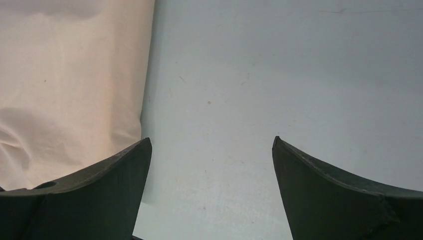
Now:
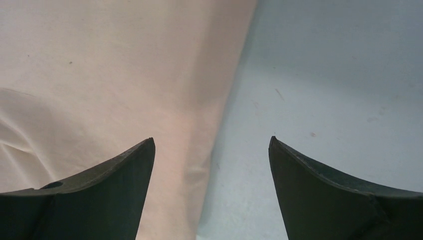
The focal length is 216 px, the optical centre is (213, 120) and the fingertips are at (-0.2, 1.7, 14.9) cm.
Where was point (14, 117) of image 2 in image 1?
[10, 124]
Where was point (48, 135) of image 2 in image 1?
[30, 131]
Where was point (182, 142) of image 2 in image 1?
[107, 111]
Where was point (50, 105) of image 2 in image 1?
[33, 112]
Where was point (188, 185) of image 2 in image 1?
[117, 143]
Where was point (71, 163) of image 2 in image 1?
[43, 146]
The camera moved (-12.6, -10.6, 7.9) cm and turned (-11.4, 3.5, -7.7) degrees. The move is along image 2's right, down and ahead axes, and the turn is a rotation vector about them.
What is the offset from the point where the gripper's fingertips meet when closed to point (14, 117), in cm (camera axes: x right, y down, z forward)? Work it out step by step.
Same point in image 1: (10, 124)
Lens distortion: small
Corrected for the turn = (10, 124) rotated by (11.4, -3.5, 7.7) degrees = (-19, 48)
Disparity in y = 48 - 117 = -69 px
Pixels from centre = 48 - 120 = -72 px
Depth = (focal length * move down - pixels from centre * move ahead) / disparity = (216 * (-10.6) - (-72) * 7.9) / (-69) = (-2289.6 - (-568.8)) / (-69) = -1720.8 / (-69) = 24.9 cm
Right of the camera ≈ -23.2 cm
Down from the camera ≈ -0.3 cm
From the fingertips = (right, down, depth) - fingertips = (-23.2, -0.3, 24.9) - (-0.2, 1.7, 14.9) = (-23.0, -2.0, 10.0) cm
Would the fingertips close on that exact spot? no
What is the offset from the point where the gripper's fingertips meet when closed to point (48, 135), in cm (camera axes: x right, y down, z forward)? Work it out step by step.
Same point in image 1: (30, 131)
Lens distortion: small
Corrected for the turn = (30, 131) rotated by (11.4, -3.5, 7.7) degrees = (5, 60)
Disparity in y = 60 - 135 = -75 px
Pixels from centre = 60 - 120 = -60 px
Depth = (focal length * move down - pixels from centre * move ahead) / disparity = (216 * (-10.6) - (-60) * 7.9) / (-75) = (-2289.6 - (-474)) / (-75) = -1815.6 / (-75) = 24.2 cm
Right of the camera ≈ -18.7 cm
Down from the camera ≈ 1.8 cm
From the fingertips = (right, down, depth) - fingertips = (-18.7, 1.8, 24.2) - (-0.2, 1.7, 14.9) = (-18.5, 0.1, 9.3) cm
Would the fingertips close on that exact spot? no
